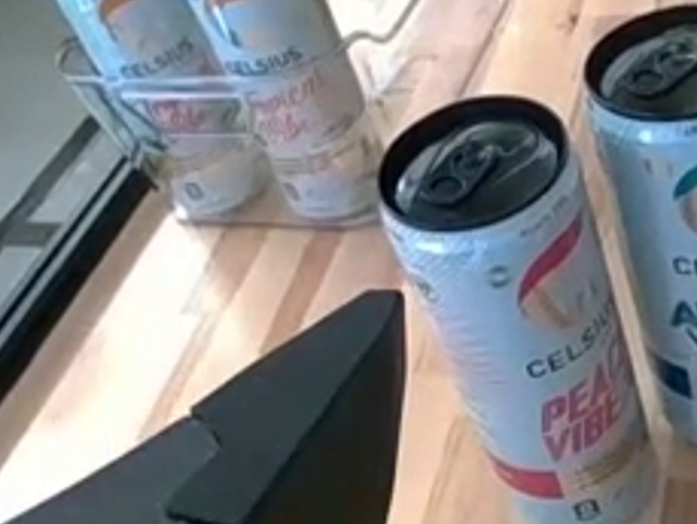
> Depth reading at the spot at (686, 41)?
269 millimeters.
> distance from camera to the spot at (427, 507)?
381 millimeters.
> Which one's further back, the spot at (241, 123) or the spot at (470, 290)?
The spot at (241, 123).
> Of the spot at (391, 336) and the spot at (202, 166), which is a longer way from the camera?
The spot at (202, 166).
